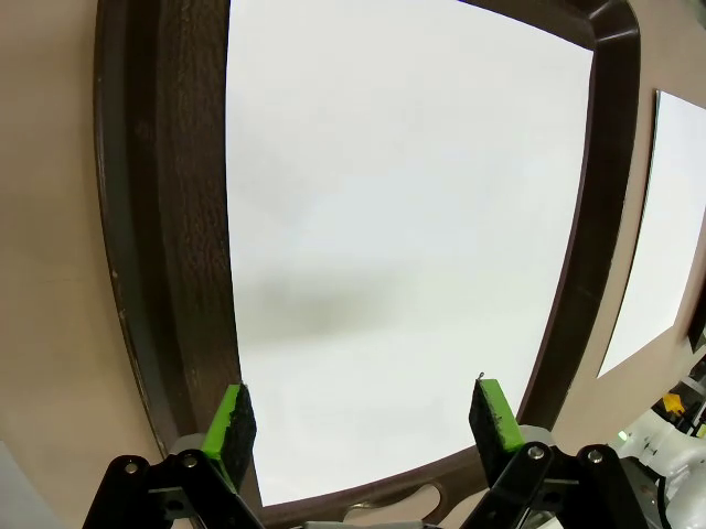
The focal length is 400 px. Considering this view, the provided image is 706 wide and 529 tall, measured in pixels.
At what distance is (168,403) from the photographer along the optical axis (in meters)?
0.17

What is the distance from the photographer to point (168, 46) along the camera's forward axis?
121 millimetres

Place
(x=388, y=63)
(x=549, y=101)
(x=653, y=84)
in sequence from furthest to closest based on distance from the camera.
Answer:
(x=653, y=84)
(x=549, y=101)
(x=388, y=63)

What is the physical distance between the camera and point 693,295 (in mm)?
445

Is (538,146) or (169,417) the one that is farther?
(538,146)

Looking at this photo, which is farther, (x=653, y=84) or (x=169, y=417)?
(x=653, y=84)

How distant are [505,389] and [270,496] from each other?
186 mm

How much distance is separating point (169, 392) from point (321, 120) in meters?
0.14

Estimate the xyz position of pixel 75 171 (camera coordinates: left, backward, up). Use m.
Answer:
(0.107, -0.126, 0.037)

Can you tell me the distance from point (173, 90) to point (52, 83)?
52 millimetres

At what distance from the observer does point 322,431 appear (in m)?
0.22

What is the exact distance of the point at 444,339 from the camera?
0.23 metres

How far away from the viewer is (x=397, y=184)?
7.06 inches

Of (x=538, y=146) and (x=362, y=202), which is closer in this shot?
(x=362, y=202)

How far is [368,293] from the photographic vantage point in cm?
19.6

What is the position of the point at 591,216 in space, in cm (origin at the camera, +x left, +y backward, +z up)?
(-16.3, -23.6, 3.4)

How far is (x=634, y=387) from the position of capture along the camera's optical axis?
1.455ft

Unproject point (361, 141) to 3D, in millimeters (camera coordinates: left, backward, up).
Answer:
(-4, -165, 54)

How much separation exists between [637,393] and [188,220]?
618 millimetres

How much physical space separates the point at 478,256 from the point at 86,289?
0.20 metres

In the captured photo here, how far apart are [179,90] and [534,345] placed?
0.902 ft

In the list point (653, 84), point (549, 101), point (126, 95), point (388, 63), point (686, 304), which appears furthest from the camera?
point (686, 304)

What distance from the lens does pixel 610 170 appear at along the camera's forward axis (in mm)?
219
